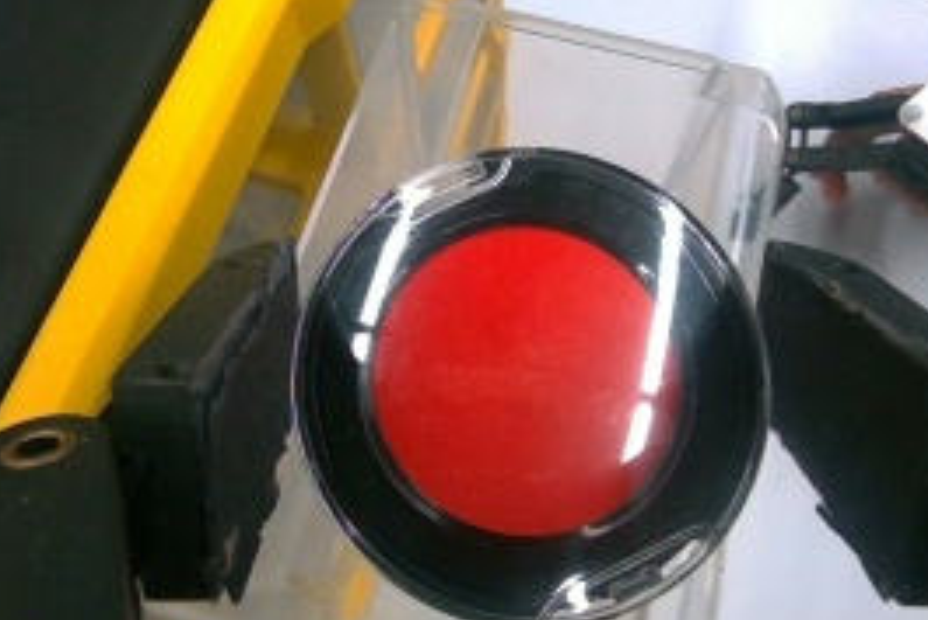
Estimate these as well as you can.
estimated width of the red disc at (x=527, y=390):
0.034 metres
depth at the red disc at (x=527, y=390):
0.083 metres
